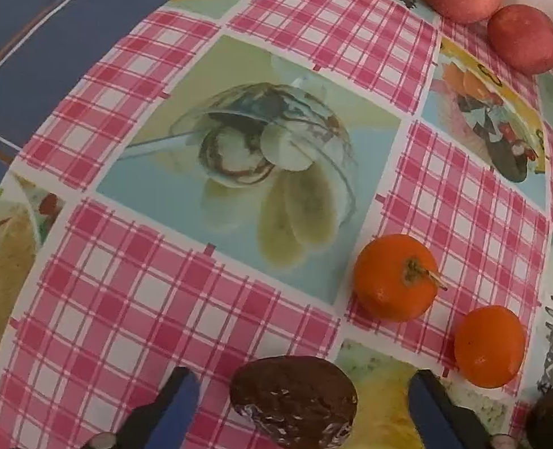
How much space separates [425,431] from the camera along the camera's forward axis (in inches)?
3.16

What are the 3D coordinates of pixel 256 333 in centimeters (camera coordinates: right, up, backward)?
(-0.8, -4.2, -12.9)

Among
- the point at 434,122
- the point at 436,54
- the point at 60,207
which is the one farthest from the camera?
the point at 436,54

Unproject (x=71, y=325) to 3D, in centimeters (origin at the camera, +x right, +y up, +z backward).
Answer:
(-8.1, -3.6, -11.5)

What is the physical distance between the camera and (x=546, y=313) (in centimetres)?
16.6

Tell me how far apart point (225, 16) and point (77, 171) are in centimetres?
12.6

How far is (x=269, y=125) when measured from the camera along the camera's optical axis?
162 mm

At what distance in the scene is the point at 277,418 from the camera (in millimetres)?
99

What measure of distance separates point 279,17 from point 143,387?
21.2 centimetres

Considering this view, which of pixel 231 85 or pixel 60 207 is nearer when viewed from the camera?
pixel 60 207

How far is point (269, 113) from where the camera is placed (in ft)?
0.541

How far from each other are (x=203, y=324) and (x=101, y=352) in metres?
0.043

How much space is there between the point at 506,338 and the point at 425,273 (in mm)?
53

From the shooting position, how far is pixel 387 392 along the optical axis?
13.1cm

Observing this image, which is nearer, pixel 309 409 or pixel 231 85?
pixel 309 409

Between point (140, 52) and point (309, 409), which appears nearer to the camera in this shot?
point (309, 409)

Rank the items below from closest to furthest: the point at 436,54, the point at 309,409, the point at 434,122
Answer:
the point at 309,409 → the point at 434,122 → the point at 436,54

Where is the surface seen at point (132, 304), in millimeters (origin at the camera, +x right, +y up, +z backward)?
(-56, -29, -123)

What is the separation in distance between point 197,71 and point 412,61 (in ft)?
0.450

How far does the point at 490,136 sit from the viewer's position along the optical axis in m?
0.197

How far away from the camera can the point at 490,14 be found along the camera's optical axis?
229 millimetres

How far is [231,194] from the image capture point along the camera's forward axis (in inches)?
5.78

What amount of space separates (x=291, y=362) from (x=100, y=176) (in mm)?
110
